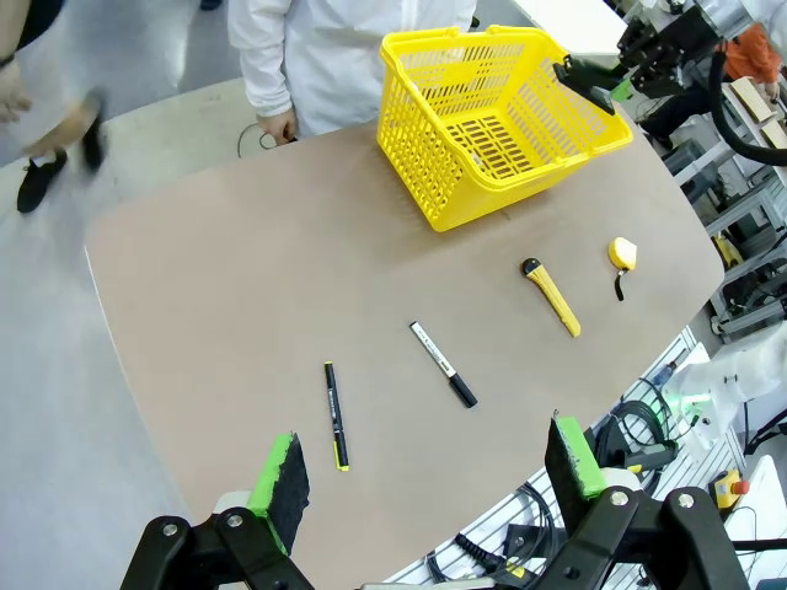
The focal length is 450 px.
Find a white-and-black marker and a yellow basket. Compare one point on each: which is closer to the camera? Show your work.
White-and-black marker: at (455, 380), depth ≈ 57.6 cm
Yellow basket: at (482, 129), depth ≈ 75.4 cm
Depths: 57.6 < 75.4
Closer: white-and-black marker
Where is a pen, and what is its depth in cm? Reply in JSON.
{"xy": [340, 445], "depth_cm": 51.0}
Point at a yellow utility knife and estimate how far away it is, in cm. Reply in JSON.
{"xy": [534, 269], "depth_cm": 66.9}
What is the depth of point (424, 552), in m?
0.50
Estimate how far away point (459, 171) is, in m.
0.51
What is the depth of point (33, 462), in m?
1.02
